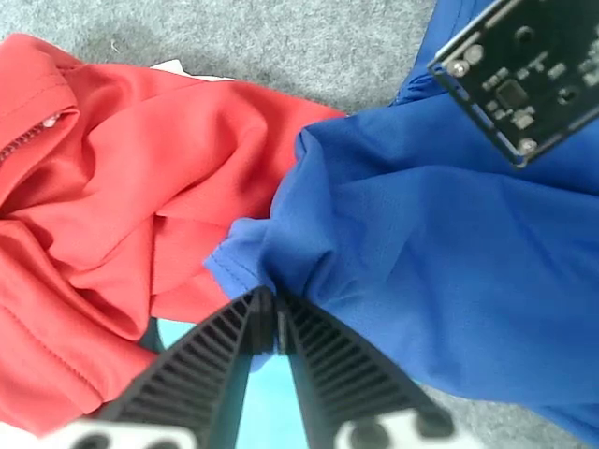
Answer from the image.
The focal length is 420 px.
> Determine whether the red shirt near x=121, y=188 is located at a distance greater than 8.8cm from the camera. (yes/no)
Yes.
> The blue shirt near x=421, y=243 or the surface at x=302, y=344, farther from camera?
The blue shirt near x=421, y=243.
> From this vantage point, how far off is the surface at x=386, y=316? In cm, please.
Around 16.3cm.
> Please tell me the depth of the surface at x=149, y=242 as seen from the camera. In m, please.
Around 0.160m.
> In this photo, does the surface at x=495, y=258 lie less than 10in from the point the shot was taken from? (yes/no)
Yes.
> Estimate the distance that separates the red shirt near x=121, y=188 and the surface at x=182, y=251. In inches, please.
Around 1.3in.
